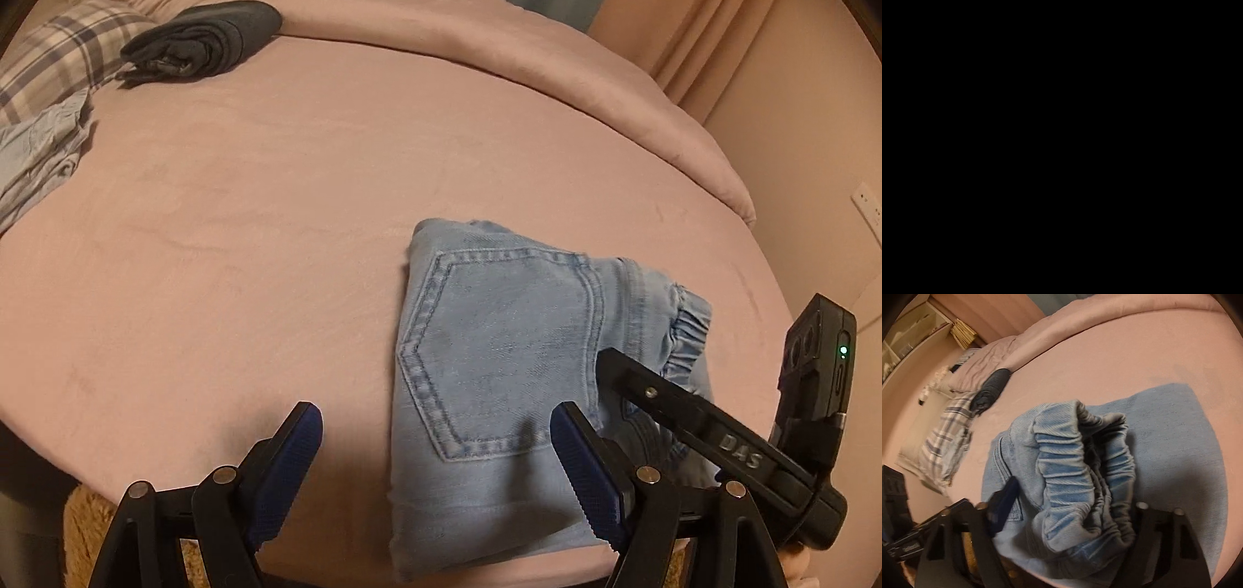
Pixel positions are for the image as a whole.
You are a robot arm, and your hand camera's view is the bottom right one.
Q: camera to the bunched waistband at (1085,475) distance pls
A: 6.8 cm
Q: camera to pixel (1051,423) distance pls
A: 7.2 cm
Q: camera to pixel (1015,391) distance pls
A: 42.9 cm
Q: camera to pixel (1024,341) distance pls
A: 79.5 cm
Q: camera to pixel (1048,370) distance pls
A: 34.9 cm
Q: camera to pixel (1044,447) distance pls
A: 7.4 cm
